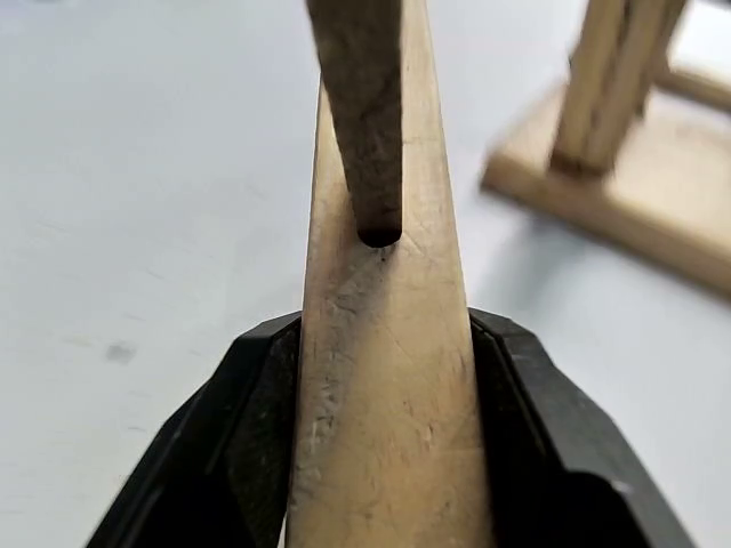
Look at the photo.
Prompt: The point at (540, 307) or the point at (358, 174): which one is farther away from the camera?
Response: the point at (540, 307)

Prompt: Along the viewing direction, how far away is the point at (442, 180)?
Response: about 10.0 cm

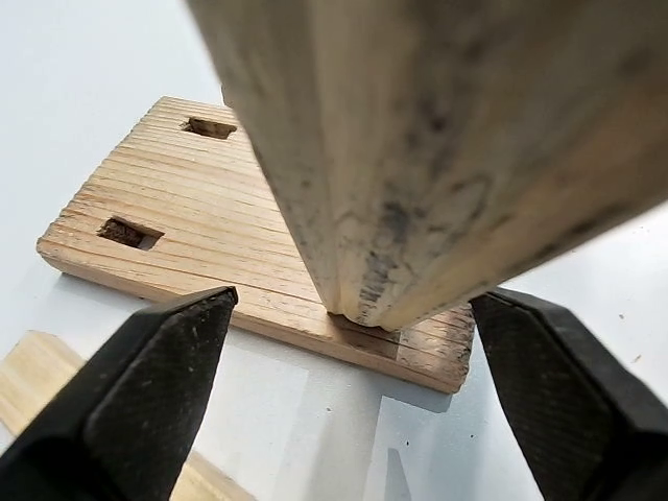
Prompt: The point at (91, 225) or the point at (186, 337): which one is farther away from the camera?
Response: the point at (91, 225)

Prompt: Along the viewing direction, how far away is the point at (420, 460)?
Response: about 13.2 cm

